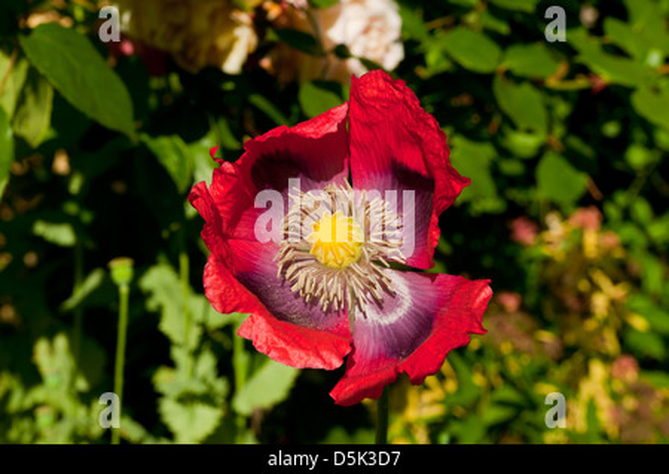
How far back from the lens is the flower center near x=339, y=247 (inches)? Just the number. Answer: 12
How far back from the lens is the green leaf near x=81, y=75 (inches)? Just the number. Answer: 12
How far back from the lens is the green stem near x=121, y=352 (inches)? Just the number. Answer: 14
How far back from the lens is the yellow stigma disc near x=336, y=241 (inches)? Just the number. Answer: 12
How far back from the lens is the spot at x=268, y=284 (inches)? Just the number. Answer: 12
